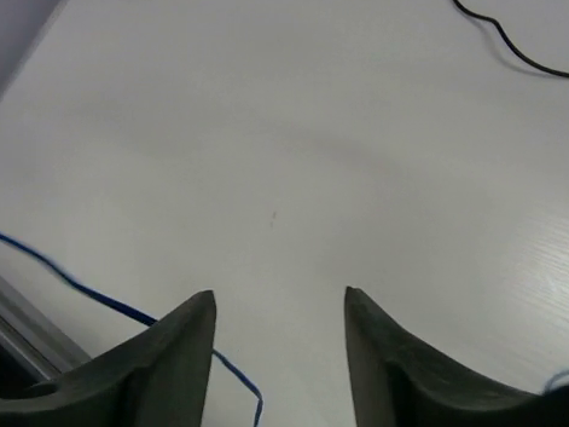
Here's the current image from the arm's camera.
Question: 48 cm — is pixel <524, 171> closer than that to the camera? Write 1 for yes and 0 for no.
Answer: 1

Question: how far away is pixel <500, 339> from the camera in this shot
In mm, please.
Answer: 305 mm.

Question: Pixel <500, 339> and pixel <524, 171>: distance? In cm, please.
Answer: 12 cm.

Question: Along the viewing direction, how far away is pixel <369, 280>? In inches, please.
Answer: 14 in.

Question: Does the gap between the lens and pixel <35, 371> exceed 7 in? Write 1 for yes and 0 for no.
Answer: 1

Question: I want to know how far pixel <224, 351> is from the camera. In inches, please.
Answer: 15 in.

